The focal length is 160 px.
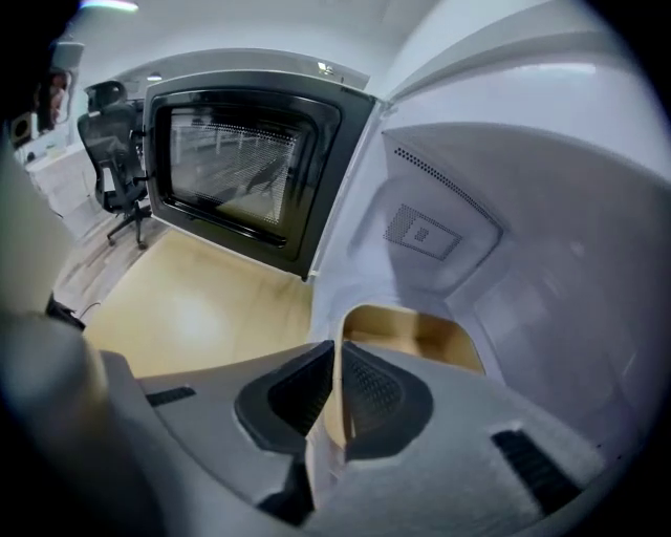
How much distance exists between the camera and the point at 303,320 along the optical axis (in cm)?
21.3

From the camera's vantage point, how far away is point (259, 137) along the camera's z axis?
139mm

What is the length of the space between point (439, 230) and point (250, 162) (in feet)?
0.94

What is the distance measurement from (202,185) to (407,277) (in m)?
0.36

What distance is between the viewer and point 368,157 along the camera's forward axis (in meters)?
0.13

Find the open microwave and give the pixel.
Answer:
[544,262]

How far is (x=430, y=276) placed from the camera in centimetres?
26.8

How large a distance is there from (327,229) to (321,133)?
0.10 metres

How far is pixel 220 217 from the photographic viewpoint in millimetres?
210

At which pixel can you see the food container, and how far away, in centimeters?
(419, 334), 16.2 centimeters

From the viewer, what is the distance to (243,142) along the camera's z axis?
143 mm

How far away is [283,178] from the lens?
17.2 cm

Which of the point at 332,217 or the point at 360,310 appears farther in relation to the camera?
the point at 332,217

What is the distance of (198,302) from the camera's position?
6.71 inches

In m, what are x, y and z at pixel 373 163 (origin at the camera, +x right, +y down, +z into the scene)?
(0.034, -0.095, 0.129)

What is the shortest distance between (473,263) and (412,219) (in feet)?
0.56

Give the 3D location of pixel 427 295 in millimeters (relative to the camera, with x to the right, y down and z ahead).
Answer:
(166, 54, 266)

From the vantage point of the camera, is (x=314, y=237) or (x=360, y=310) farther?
(x=314, y=237)

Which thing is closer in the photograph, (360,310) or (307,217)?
(360,310)
